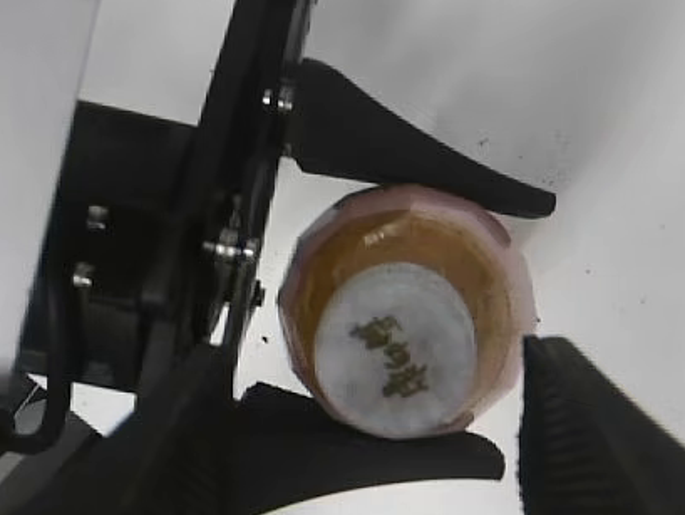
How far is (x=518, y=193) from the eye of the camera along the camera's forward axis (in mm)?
204

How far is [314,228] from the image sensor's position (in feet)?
0.645

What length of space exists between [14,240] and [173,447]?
0.163 feet

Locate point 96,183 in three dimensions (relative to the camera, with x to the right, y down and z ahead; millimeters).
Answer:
(-51, -15, 175)

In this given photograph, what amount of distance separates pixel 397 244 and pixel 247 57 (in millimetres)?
58

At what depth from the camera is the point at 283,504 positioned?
0.633ft

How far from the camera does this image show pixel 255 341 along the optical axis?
369mm

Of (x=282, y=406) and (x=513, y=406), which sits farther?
(x=513, y=406)

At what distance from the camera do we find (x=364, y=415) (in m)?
0.140

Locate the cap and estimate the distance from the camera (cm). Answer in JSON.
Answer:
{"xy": [397, 336], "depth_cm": 13.8}

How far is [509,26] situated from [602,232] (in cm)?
9.6

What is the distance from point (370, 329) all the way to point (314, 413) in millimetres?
70

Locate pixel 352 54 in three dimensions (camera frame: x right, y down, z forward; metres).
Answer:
(0.004, -0.087, 0.352)

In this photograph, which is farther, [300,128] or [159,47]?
[159,47]

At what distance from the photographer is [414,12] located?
34.7cm

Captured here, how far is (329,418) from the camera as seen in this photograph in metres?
0.201

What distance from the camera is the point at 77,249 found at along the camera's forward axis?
171mm

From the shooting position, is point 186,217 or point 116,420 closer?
point 186,217
